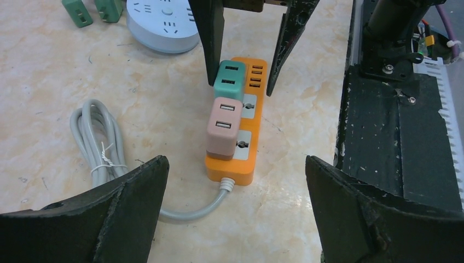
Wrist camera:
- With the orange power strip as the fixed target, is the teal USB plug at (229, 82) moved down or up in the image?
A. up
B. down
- B
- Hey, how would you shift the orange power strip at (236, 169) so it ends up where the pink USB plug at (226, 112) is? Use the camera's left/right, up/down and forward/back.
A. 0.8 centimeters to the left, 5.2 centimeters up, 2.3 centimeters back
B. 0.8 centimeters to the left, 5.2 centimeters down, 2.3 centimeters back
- A
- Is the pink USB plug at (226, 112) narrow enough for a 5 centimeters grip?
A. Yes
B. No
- A
